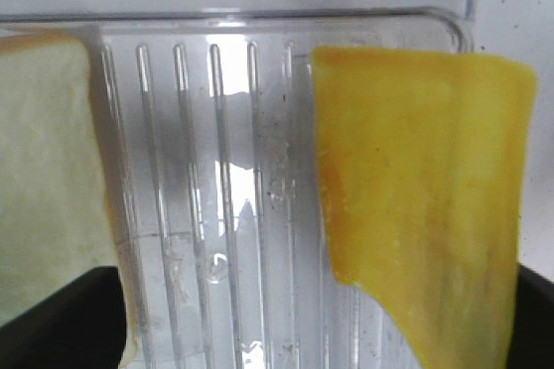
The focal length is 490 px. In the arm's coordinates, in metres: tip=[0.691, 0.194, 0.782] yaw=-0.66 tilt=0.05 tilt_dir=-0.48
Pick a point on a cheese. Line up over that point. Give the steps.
Cheese: pixel (426, 221)
Going straight down, the gripper lands at: (295, 211)
Error right in the image ≈ 0.028 m
Error up in the image ≈ 0.021 m (measured in the arm's xy plane; from this camera angle, the point appears below the landing spot)
Image right, in the arm's axes = (cos(yaw), sin(yaw)) = (cos(-0.66), sin(-0.66)) = (0.790, -0.613)
Image up, in the arm's axes = (-sin(yaw), cos(yaw)) = (0.613, 0.790)
Move = error right × image right + error up × image up = 0.028 × (0.790, -0.613) + 0.021 × (0.613, 0.790) = (0.035, -0.001) m
Target = tip + move = (0.691, 0.194) + (0.035, -0.001) = (0.726, 0.193) m
Distance to move = √(0.035² + (-0.001)²) = 0.035 m
Lined up before moving (within 0.02 m)? 0.035 ≥ 0.02, so no
